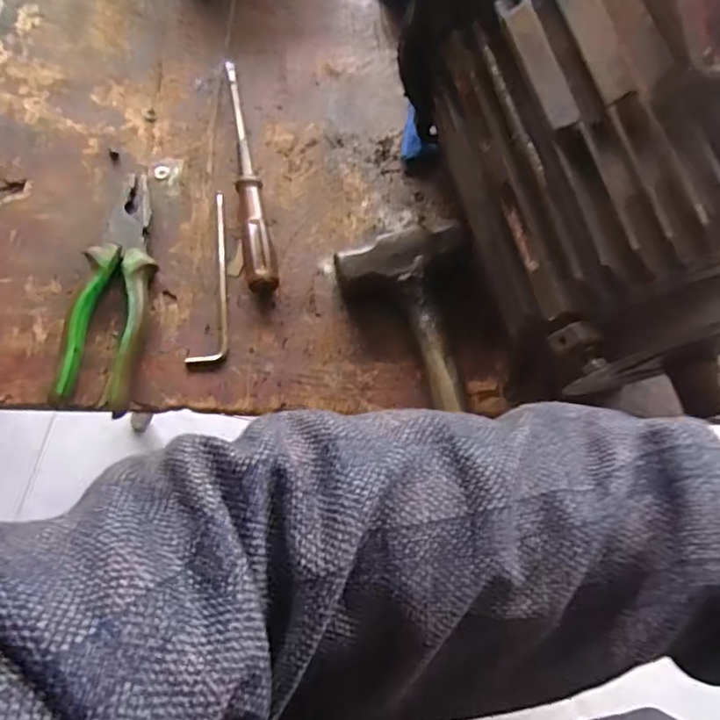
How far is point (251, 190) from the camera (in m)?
0.465
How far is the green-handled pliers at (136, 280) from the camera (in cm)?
44.5
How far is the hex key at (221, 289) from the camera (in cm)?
46.3
